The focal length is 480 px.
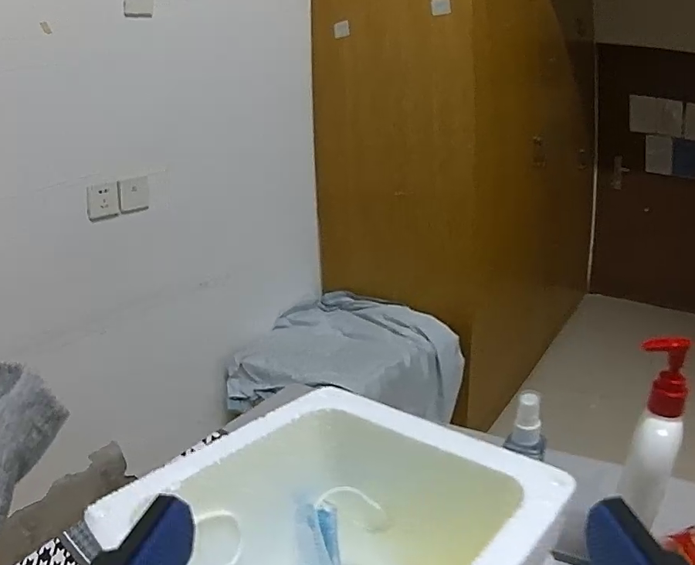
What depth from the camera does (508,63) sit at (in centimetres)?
148.6

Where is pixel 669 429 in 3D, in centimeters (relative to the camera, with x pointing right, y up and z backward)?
(21.5, -9.1, -25.2)

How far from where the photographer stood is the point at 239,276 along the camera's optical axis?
144.7 centimetres

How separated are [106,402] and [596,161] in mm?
3592

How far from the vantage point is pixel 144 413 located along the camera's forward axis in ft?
3.92

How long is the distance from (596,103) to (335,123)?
2660mm

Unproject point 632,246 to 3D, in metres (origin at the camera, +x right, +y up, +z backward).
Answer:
(2.210, 0.366, -3.236)

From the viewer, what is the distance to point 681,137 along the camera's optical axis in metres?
2.80

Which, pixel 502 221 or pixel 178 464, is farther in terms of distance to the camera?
pixel 502 221

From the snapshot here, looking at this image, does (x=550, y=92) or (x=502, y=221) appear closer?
(x=502, y=221)

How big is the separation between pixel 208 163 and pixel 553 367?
195.6 centimetres

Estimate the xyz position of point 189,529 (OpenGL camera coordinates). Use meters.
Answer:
(-0.040, -0.059, -0.101)

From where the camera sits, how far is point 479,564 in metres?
0.15

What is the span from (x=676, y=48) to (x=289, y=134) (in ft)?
10.33

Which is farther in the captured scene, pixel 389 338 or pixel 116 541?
pixel 389 338

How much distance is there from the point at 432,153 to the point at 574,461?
44.21 inches

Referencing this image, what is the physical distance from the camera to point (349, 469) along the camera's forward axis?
0.28m

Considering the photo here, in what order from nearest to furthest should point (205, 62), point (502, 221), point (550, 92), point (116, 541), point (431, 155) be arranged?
point (116, 541), point (205, 62), point (431, 155), point (502, 221), point (550, 92)

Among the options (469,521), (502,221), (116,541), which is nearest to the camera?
(116,541)

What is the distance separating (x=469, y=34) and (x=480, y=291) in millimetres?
817

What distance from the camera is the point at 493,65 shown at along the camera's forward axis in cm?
136.7

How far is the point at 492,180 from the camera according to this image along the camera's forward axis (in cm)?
147.1

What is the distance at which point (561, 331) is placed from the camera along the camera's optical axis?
2790 millimetres
